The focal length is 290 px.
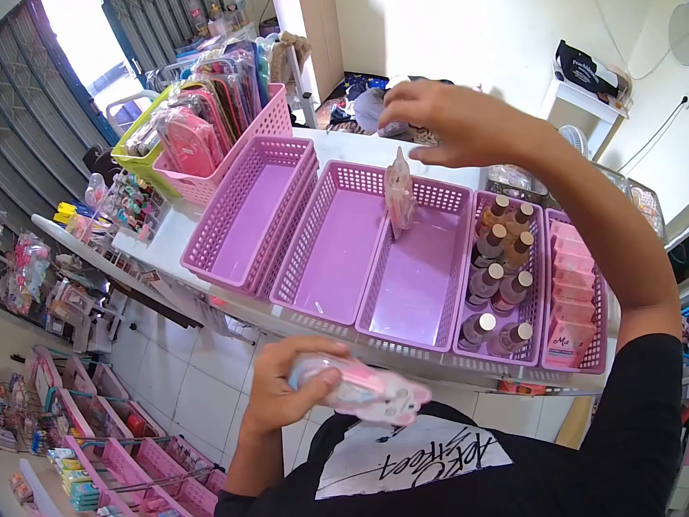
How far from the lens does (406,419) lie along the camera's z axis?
28.0 centimetres

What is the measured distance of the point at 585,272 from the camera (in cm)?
32.6

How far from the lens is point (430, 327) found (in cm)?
39.5

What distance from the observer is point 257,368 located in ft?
0.85

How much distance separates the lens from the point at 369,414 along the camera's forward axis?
0.931 ft

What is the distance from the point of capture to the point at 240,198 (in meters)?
0.46

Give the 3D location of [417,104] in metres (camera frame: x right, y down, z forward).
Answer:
(0.067, -0.145, 0.243)

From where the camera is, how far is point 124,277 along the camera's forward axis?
0.72 metres

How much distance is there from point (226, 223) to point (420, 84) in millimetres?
344

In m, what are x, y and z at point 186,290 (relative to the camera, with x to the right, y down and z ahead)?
(-0.534, 0.110, 0.881)

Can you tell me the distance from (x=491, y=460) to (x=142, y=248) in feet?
2.25

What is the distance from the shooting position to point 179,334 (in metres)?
1.54

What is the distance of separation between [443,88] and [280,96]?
14.51 inches

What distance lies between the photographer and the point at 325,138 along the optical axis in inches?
22.79

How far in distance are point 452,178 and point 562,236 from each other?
0.742 feet

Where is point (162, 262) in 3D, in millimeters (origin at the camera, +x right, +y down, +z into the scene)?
(-359, 11, 497)
